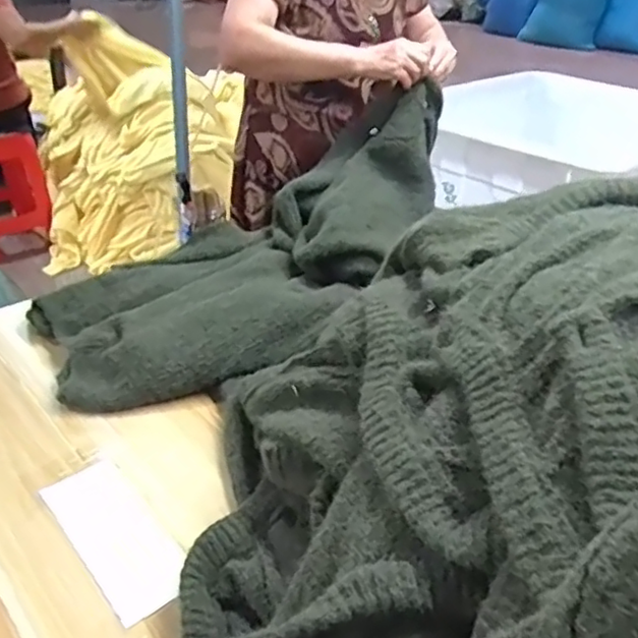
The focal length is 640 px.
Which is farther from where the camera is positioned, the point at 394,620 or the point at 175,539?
the point at 175,539

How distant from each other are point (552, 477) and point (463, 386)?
0.10 m

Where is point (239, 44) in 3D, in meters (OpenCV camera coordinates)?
(-0.117, -0.404, 0.934)

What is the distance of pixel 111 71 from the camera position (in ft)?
7.02

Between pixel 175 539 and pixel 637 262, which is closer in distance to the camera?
pixel 637 262

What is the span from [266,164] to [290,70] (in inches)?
7.76

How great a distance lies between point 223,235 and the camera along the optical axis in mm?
1005

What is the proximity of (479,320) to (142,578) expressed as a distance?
0.45m

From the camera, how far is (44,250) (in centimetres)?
230.2

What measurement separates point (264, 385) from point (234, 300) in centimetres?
17.6

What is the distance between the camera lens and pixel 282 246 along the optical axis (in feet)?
3.33

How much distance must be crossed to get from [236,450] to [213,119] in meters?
2.02

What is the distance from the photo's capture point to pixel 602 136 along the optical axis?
6.844 ft

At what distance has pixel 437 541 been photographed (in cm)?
42.8

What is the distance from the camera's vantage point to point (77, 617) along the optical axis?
21.49 inches

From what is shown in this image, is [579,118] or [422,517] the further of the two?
[579,118]

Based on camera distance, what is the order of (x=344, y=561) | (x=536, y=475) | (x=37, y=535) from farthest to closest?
(x=37, y=535)
(x=344, y=561)
(x=536, y=475)

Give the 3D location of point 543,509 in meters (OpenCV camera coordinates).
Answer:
(0.139, 0.117, 0.399)

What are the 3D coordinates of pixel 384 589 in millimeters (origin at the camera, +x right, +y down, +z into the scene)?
(43, 179, 426)

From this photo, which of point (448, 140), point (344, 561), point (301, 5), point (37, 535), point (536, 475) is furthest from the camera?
point (448, 140)

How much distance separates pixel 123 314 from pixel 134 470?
0.24 metres

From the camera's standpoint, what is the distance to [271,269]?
952 millimetres

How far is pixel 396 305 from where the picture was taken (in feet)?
1.99
